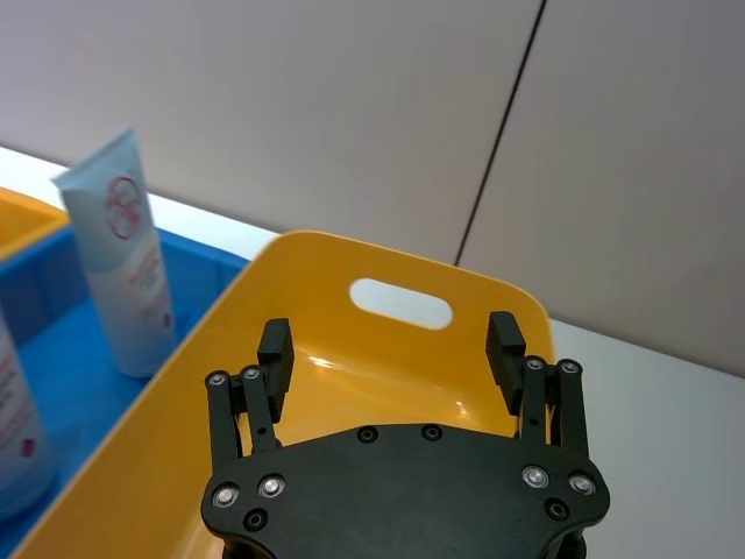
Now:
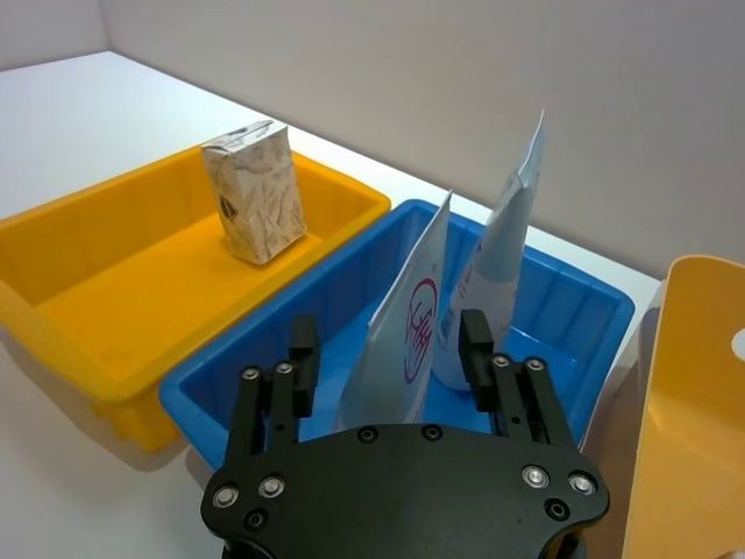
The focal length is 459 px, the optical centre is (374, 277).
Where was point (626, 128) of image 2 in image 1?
[278, 134]
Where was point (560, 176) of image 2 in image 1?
[248, 179]
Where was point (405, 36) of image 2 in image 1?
[90, 61]
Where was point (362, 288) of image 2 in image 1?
[43, 300]
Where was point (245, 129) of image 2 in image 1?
out of view
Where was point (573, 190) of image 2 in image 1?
[262, 190]
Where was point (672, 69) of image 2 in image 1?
[290, 85]
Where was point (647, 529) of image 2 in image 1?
hidden
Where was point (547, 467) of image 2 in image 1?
on the gripper
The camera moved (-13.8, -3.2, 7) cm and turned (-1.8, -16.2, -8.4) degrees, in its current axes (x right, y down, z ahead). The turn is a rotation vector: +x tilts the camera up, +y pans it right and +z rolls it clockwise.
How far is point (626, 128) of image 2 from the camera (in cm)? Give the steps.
Match in image 1: (278, 134)
Lens distortion: small
Corrected for the turn = (278, 134) rotated by (1.8, 16.2, 8.4) degrees = (431, 117)
Shift in x = 431 - 626 = -195 px
Pixels from centre = 431 - 374 = 57 px
Depth = (focal length · move right - pixels from centre · move ahead) / shift = (459 · (-13.8) - 57 · 7) / (-195) = (-6334.2 - 399) / (-195) = -6733.2 / (-195) = 34.5 cm
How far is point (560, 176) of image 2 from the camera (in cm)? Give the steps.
Match in image 1: (248, 179)
Lens distortion: small
Corrected for the turn = (248, 179) rotated by (1.8, 16.2, 8.4) degrees = (396, 160)
Shift in x = 396 - 560 = -164 px
Pixels from centre = 396 - 374 = 22 px
Depth = (focal length · move right - pixels from centre · move ahead) / shift = (459 · (-13.8) - 22 · 7) / (-164) = (-6334.2 - 154) / (-164) = -6488.2 / (-164) = 39.6 cm
